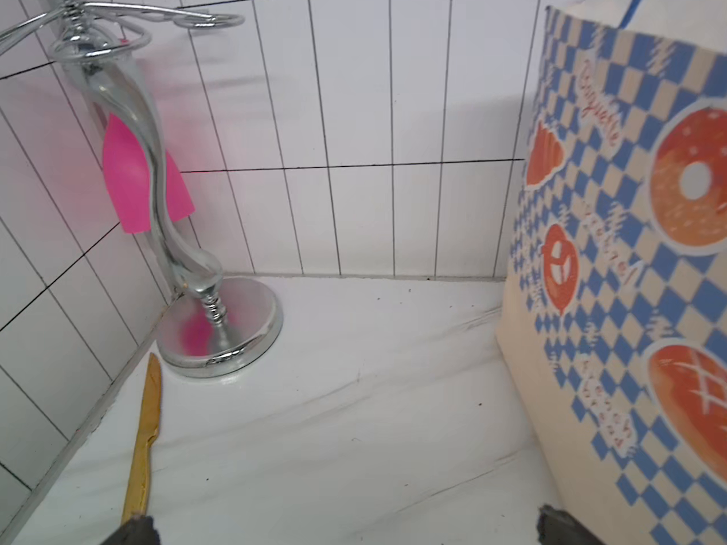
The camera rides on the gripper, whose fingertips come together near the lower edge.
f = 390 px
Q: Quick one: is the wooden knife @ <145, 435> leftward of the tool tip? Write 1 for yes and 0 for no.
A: 1
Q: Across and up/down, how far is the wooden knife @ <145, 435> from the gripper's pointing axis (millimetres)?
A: 181 left and 179 down
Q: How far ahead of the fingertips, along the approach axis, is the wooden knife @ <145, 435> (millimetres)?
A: 215
